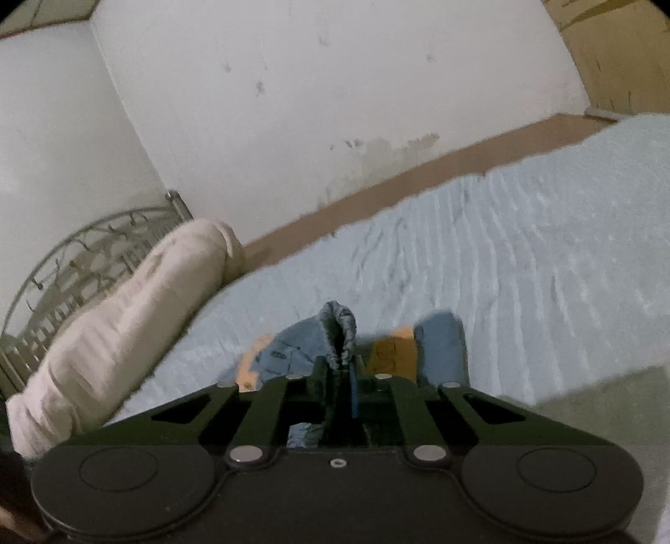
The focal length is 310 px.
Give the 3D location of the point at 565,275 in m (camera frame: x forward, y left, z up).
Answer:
(0.205, -0.182, 0.010)

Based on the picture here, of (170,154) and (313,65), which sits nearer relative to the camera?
(313,65)

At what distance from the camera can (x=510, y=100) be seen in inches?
38.93

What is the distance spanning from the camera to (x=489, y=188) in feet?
1.35

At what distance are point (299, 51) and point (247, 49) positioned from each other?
0.978ft

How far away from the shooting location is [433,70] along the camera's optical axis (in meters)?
1.03

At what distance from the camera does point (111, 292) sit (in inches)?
53.28

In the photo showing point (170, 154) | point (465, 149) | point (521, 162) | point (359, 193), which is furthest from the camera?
point (170, 154)

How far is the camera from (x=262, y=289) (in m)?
0.64

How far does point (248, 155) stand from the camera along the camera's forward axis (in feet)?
5.04

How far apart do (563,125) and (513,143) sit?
0.21 m

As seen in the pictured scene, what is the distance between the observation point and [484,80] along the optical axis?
3.226 ft

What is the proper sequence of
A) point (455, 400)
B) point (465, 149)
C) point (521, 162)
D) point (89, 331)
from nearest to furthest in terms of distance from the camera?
point (455, 400), point (521, 162), point (89, 331), point (465, 149)

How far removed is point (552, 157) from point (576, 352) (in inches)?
16.24

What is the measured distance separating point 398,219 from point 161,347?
0.59m

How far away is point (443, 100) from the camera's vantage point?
109.6 centimetres

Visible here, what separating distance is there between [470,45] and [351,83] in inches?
21.87

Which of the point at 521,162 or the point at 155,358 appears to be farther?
the point at 155,358

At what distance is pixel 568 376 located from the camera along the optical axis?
0.14 metres

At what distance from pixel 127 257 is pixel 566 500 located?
6.273ft

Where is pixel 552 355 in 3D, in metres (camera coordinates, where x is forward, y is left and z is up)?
(0.156, -0.130, -0.041)

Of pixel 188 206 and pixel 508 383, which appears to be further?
pixel 188 206

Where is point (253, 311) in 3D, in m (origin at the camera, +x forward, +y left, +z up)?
(0.557, 0.157, -0.043)
